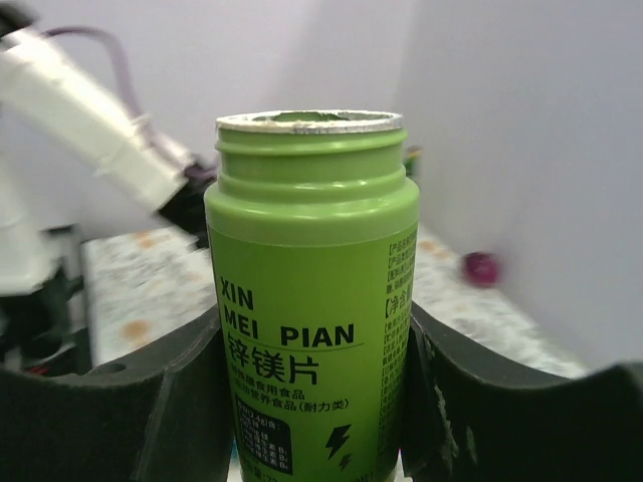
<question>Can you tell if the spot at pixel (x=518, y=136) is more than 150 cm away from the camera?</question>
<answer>Nope.</answer>
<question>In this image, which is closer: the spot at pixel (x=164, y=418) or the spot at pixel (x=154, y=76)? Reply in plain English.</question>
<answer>That's the spot at pixel (x=164, y=418).</answer>
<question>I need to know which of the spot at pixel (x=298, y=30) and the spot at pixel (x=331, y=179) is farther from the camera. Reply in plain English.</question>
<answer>The spot at pixel (x=298, y=30), I'd say.</answer>
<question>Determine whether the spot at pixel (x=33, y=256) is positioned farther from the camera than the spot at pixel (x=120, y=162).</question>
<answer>Yep.</answer>
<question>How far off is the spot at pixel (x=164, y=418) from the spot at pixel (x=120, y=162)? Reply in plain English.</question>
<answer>Somewhere around 37.8 cm.</answer>
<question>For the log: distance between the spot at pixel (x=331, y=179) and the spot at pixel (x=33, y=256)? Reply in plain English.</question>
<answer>Close to 50.4 cm.</answer>
